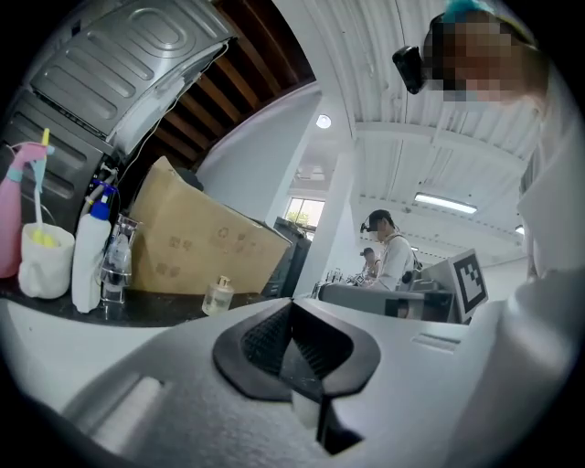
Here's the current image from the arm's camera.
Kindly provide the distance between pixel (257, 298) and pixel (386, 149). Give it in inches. About 97 in.
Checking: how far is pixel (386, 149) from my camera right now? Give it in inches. About 65 in.
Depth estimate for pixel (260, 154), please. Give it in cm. About 112 cm.
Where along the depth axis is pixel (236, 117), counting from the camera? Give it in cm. About 127 cm.
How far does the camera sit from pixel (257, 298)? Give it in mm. About 517 mm.
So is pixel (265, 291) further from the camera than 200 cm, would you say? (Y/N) N.
